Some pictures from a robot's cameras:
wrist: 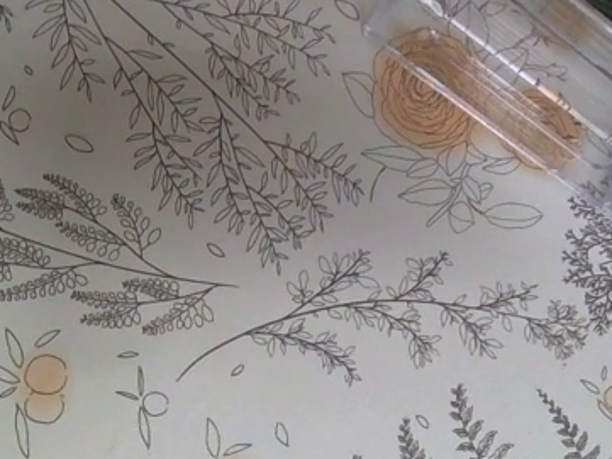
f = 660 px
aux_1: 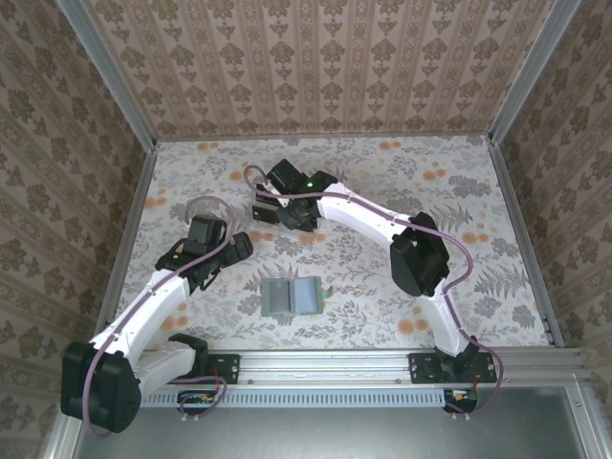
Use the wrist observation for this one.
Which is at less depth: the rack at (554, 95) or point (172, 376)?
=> point (172, 376)
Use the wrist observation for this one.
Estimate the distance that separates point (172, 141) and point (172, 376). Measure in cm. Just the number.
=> 6.5
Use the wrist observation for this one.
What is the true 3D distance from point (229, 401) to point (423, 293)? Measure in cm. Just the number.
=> 6.5
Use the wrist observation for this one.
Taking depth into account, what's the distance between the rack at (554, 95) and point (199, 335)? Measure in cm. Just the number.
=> 14.0
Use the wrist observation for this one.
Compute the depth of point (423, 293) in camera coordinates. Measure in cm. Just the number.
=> 20.3
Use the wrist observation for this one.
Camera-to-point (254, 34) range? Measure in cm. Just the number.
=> 19.2
